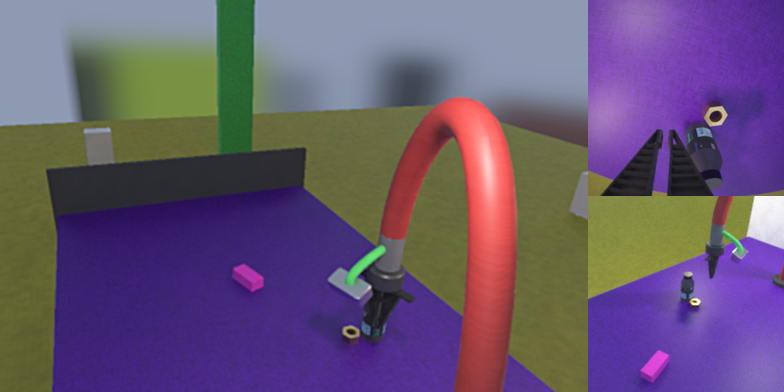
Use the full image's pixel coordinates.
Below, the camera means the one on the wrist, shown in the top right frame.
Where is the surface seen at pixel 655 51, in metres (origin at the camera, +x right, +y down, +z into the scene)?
(-0.040, -0.063, 0.172)

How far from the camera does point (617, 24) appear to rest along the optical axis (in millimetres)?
152

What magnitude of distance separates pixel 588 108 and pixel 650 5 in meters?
0.197

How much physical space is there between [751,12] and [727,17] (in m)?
0.041

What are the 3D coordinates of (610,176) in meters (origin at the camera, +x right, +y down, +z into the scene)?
(-0.191, 0.202, 0.268)

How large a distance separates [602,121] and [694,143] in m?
0.163

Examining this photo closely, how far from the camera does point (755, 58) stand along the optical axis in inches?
7.28

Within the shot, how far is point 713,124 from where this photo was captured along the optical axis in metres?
0.202

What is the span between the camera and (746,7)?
0.509 ft

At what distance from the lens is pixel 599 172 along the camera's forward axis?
0.261m

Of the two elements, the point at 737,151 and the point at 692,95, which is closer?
the point at 692,95

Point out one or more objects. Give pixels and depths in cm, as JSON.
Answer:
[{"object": "nut", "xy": [716, 118], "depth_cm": 21.0}, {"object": "bottle", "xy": [705, 153], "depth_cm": 15.3}]

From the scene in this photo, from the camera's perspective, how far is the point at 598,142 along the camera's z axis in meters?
0.224

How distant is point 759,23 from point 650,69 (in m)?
0.179

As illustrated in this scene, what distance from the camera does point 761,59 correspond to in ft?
0.611

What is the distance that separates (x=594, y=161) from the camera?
24.5 cm
